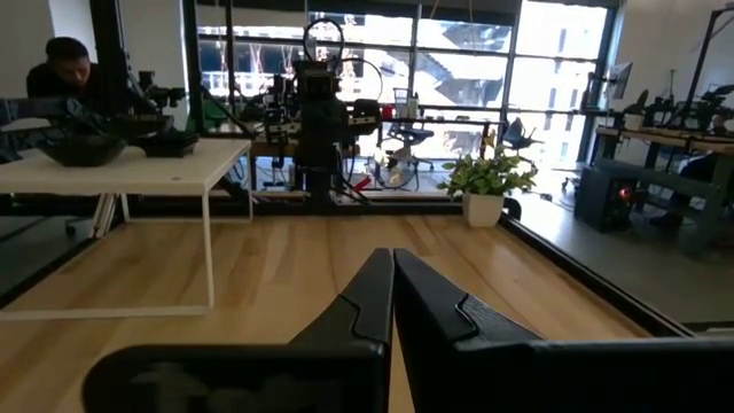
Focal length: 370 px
**How far off is the spot at [426, 115] from whoever took this picture? [centimetres]**
489.4 centimeters.

**How far off is the spot at [578, 316] from whoever took this picture? [centimetres]**
44.8 centimeters.

**How far off is the spot at [571, 215] from whoever took this picture? [centimetres]**
369.4 centimeters.

**How far off is the spot at [322, 286] from whoever took this picture? [centimetres]**
49.3 centimeters.

**How far off is the spot at [383, 239] from whoever took this picture? [centimetres]**
66.3 centimeters.

**How far off is the spot at [77, 388] from whoever took this picture? [centimetres]**
31.1 centimeters.

